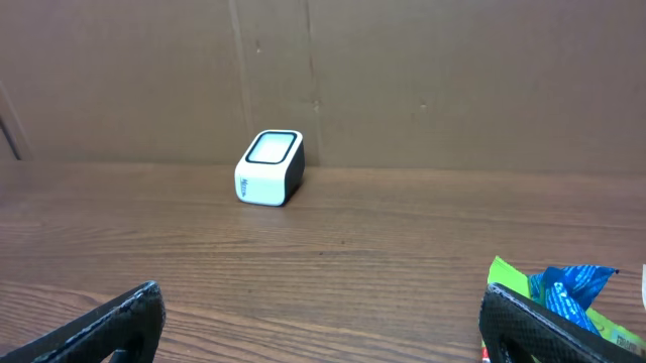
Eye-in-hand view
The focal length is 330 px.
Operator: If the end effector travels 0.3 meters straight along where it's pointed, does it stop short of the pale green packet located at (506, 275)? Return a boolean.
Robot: False
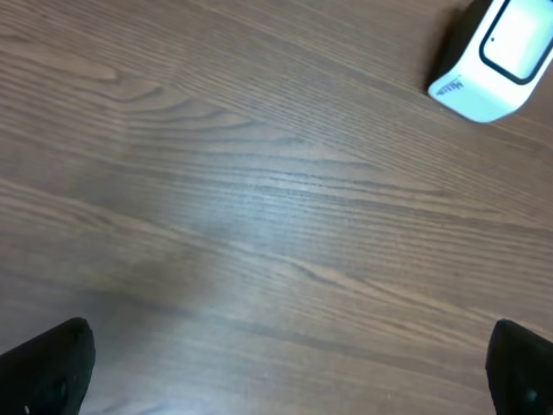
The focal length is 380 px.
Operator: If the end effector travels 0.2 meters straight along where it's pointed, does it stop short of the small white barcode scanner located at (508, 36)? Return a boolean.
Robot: True
